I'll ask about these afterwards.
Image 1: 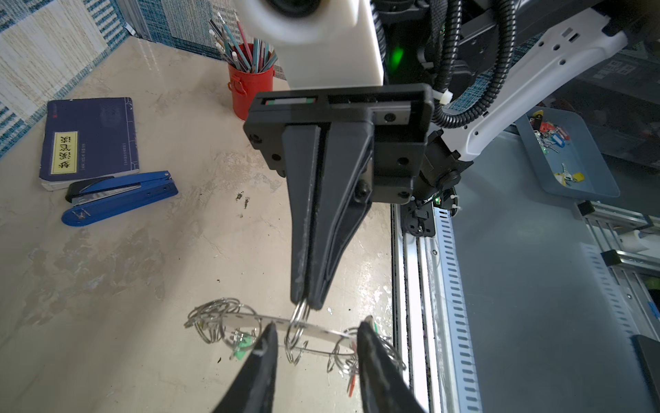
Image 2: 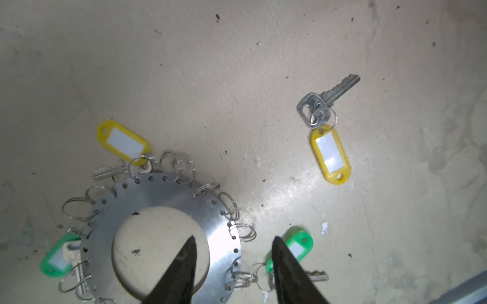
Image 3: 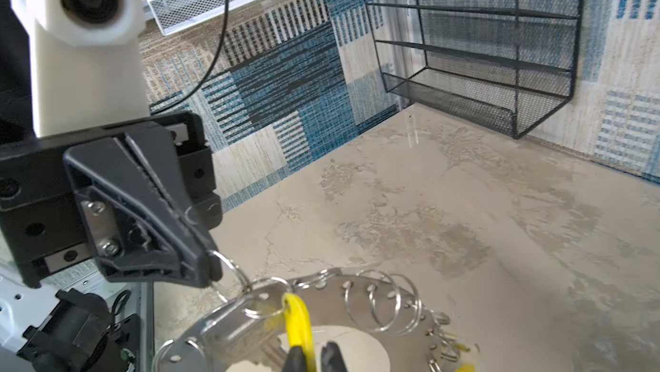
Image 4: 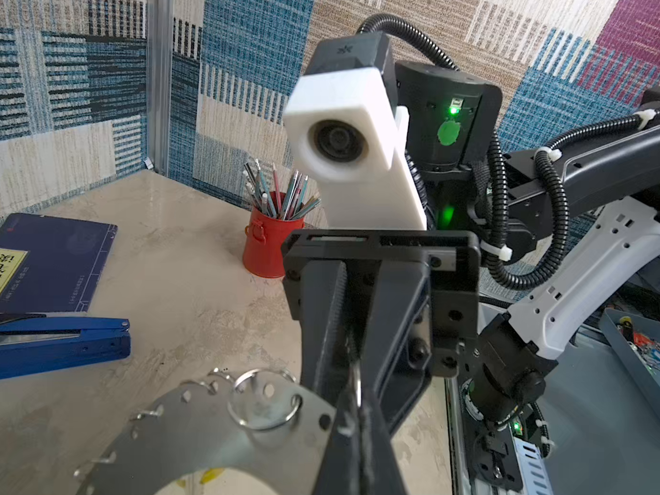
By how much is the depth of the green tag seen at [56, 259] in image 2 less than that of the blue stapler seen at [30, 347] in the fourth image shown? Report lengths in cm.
17.7 centimeters
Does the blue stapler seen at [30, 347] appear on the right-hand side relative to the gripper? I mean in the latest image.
nope
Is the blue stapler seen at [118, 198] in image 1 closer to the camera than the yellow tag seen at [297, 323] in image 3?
nope
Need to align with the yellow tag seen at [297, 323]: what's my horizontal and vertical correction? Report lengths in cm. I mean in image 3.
0.4 centimeters to the left, 1.0 centimeters up
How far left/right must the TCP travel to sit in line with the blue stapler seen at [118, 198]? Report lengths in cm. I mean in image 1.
31.4 centimeters to the left
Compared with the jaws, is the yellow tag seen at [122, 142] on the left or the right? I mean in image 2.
left
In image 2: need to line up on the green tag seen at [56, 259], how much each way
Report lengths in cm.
15.8 centimeters to the left, 6.6 centimeters down
